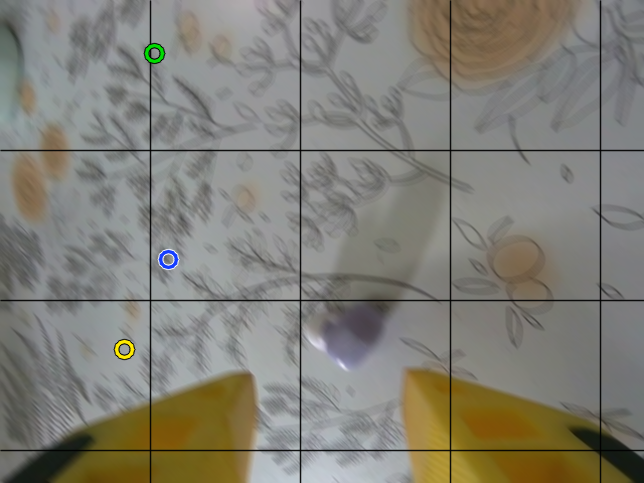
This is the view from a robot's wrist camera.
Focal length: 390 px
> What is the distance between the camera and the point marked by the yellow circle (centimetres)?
20.7 cm.
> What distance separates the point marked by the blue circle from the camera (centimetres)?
17.5 cm.
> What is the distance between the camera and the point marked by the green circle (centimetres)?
16.0 cm.
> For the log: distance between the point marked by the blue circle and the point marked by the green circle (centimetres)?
8.6 cm.
